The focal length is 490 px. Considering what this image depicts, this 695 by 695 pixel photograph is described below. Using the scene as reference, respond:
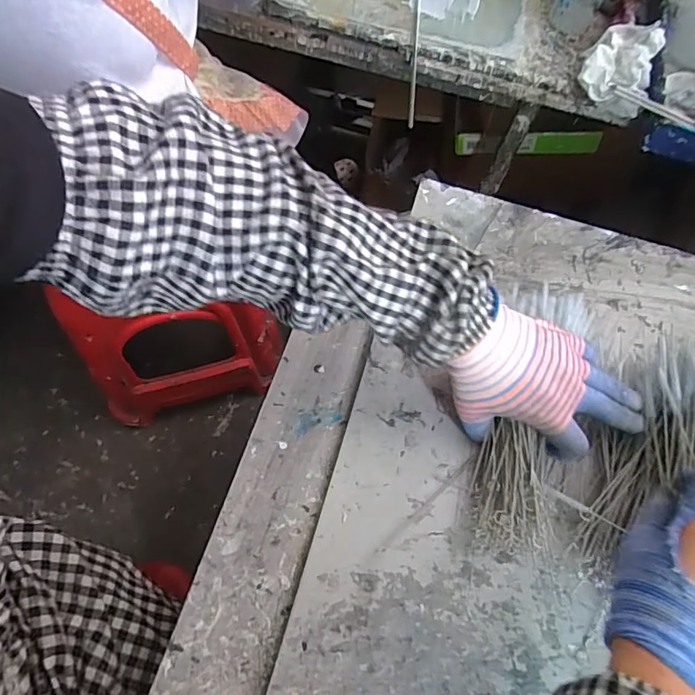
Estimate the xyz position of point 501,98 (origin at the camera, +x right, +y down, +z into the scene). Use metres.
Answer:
(0.223, -0.360, 0.704)

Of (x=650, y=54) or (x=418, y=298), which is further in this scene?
(x=650, y=54)

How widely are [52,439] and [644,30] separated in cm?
127.4

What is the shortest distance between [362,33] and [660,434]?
601 mm

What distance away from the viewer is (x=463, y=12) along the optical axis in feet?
2.20

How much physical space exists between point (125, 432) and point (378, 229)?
3.156 ft

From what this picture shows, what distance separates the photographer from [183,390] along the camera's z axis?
3.250 ft

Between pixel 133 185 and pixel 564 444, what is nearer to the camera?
pixel 133 185

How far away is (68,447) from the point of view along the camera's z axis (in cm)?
106.2

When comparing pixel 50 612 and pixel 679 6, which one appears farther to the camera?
pixel 679 6

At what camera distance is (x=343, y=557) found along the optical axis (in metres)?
0.38

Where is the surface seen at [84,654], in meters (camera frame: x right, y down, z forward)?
(-0.217, 0.253, 0.400)

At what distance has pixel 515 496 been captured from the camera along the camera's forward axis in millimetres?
370

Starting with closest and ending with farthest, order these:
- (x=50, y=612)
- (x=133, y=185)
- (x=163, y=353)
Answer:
(x=133, y=185) → (x=50, y=612) → (x=163, y=353)

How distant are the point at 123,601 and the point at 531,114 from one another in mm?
807

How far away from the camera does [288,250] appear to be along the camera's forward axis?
0.970 feet

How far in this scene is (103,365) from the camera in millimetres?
882

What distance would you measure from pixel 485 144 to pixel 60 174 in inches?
30.84

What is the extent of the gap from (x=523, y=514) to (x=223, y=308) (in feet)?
2.00

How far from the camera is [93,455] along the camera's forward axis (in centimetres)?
106.1

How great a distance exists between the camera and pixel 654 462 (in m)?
0.39

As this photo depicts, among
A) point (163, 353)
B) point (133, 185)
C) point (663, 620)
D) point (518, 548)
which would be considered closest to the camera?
point (133, 185)

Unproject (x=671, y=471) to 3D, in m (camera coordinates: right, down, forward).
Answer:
(0.250, 0.096, 0.375)
